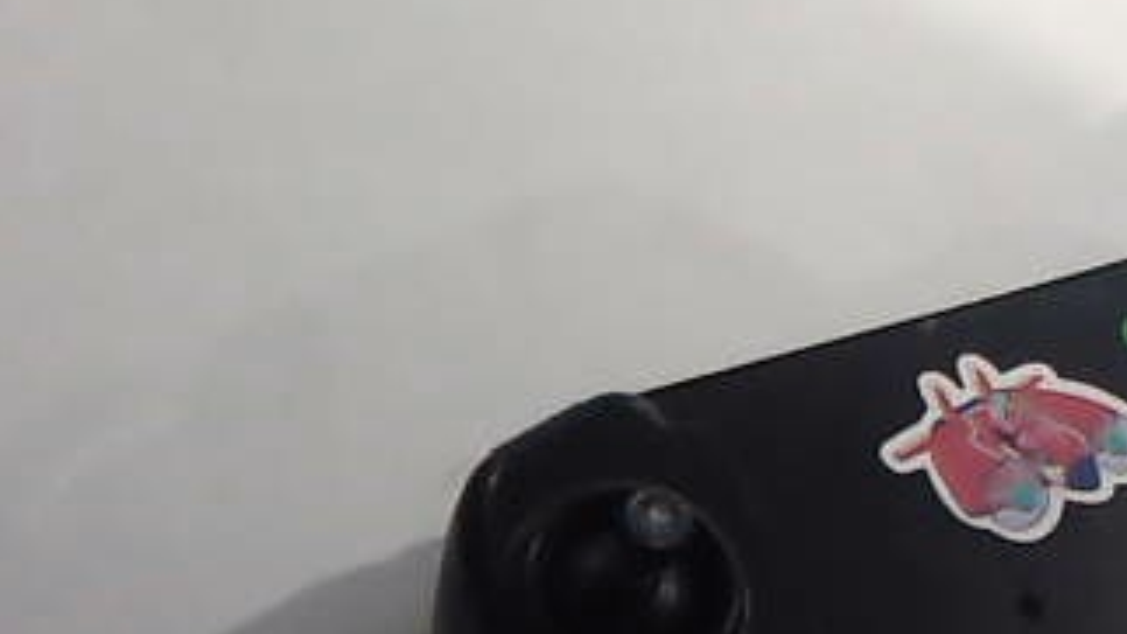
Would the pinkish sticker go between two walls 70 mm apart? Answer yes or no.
Yes.
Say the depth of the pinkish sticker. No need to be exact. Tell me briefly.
Looks like 268 mm.
